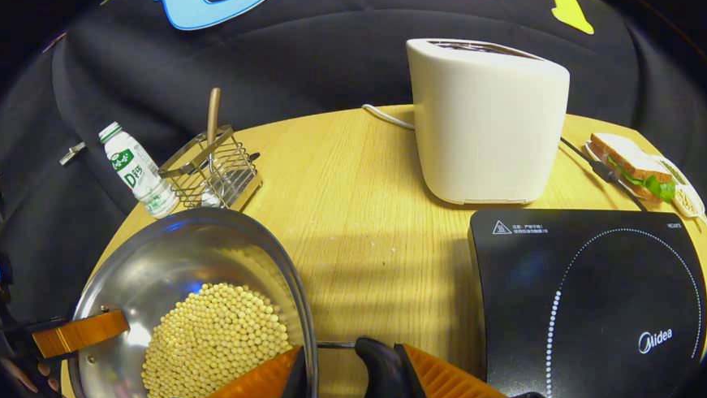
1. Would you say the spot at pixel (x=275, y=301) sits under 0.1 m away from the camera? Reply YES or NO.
NO
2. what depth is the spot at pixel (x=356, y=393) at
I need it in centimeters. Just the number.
12.5
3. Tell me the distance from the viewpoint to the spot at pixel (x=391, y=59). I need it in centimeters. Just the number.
52.5
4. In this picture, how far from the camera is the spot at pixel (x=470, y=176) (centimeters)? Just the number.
21.2
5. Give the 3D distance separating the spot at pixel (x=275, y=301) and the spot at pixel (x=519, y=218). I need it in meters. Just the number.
0.193
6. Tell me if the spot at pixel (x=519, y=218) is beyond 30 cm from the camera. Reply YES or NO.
NO
